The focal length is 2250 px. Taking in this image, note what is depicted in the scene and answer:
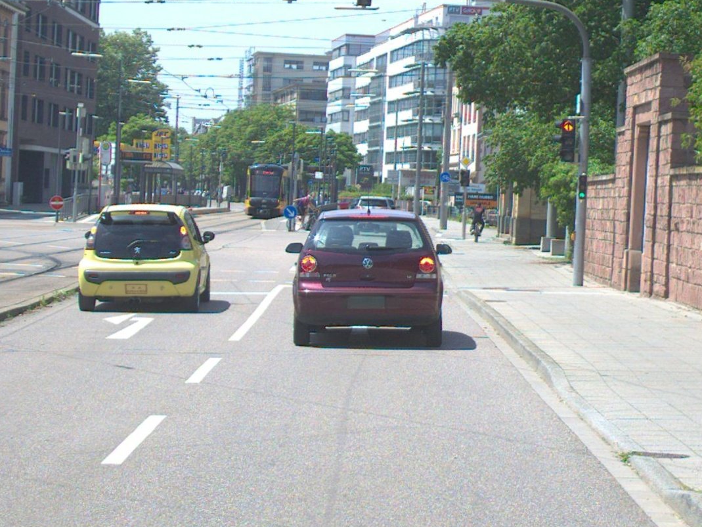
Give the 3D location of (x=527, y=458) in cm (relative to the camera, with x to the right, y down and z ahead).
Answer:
(107, 116, 1355)

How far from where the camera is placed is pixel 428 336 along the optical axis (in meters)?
25.0

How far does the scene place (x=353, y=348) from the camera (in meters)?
23.3

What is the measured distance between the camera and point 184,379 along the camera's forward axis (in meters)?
18.9

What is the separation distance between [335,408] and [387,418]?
80 cm

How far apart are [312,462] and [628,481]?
1889 mm

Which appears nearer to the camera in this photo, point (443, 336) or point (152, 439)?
point (152, 439)

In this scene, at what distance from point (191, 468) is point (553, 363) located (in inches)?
345

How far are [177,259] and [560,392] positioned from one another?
12677mm

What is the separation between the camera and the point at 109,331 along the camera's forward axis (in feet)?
82.9

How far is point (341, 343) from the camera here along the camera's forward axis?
23.7m

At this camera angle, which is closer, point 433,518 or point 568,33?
point 433,518

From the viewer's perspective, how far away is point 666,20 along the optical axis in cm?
4976

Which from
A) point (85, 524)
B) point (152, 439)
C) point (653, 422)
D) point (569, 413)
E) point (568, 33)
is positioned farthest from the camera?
point (568, 33)

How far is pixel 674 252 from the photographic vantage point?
117 ft

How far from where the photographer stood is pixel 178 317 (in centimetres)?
2805

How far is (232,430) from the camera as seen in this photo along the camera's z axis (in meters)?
14.9

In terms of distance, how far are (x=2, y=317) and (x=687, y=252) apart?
39.9 feet

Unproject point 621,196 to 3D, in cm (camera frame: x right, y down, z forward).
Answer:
(539, -132, 4472)

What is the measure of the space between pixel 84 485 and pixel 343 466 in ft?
5.50

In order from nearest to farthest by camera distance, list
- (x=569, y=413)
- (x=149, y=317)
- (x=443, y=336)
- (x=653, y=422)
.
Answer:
(x=653, y=422)
(x=569, y=413)
(x=443, y=336)
(x=149, y=317)

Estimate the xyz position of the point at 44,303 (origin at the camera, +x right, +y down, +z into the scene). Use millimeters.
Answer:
(-4015, 529, 29615)

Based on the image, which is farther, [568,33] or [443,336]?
[568,33]
